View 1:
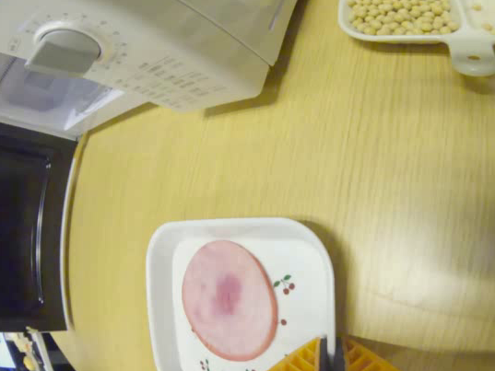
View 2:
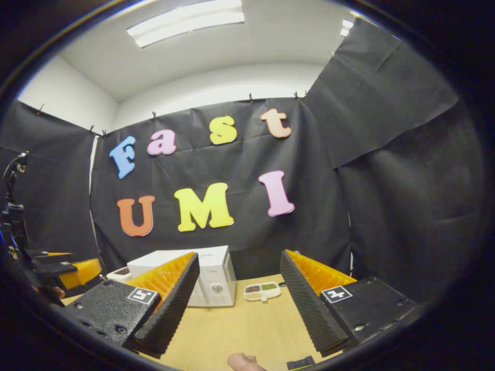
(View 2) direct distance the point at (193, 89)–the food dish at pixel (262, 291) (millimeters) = 2178
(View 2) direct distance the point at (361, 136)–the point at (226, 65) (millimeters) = 2040
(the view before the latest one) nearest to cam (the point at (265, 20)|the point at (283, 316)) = point at (283, 316)
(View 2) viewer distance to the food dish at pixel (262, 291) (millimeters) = 625
